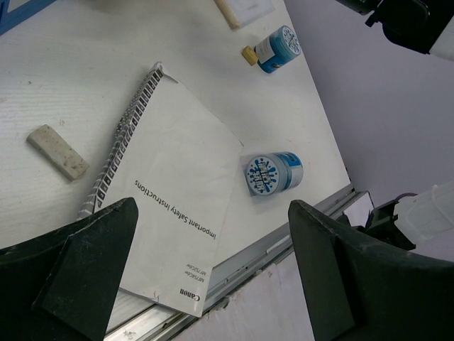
Quick one: tapping the booklet to move it nearer the eraser. right or left side, as seen in the image?
right
Turning the camera which way, right or left, would succeed in moving the eraser toward the centre of the frame?
left
